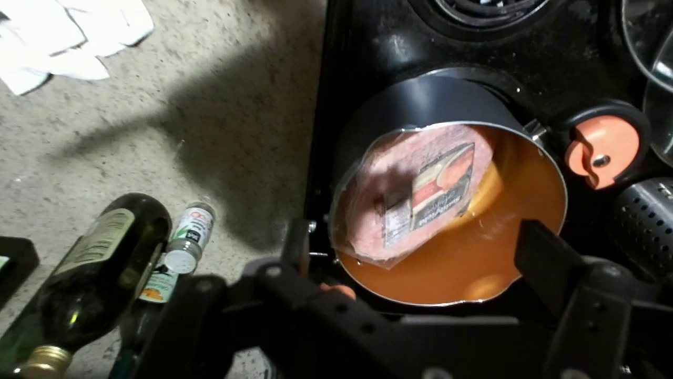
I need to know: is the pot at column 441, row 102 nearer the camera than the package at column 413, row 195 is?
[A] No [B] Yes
B
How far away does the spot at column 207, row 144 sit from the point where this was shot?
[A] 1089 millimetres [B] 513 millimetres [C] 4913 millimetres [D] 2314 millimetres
B
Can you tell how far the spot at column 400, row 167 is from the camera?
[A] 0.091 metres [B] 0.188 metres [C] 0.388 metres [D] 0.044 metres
C
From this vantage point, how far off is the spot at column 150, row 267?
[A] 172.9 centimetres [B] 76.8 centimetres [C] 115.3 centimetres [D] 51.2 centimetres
D
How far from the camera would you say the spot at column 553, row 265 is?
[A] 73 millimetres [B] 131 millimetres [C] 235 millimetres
B
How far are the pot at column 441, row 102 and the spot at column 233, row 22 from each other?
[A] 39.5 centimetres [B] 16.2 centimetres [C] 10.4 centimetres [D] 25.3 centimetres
D
